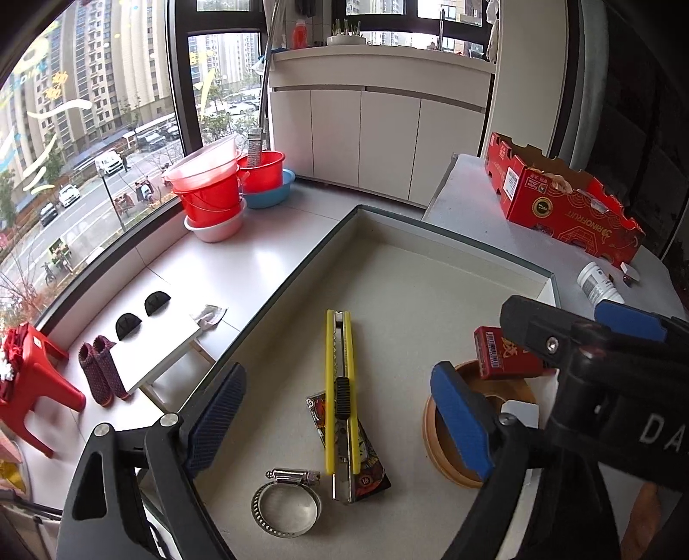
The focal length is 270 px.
whats closer to the camera pixel (213, 104) or pixel (356, 370)
Tell me briefly.
Pixel (356, 370), by the look of it.
Please tell me the depth of pixel (321, 452) as seen from the camera. Give it in cm. Tell me briefly.
Pixel (321, 452) sits about 12.9 cm away.
Could you estimate how far pixel (199, 128) is from the camera? Give it in cm. Tell me briefly.
Close to 102.6 cm.
Which one is less deep in the scene, pixel (322, 223) or pixel (144, 402)? Tell me briefly.
Closer: pixel (144, 402)
Are the camera and pixel (214, 257) separated by more than 70 cm? Answer yes or no.
Yes
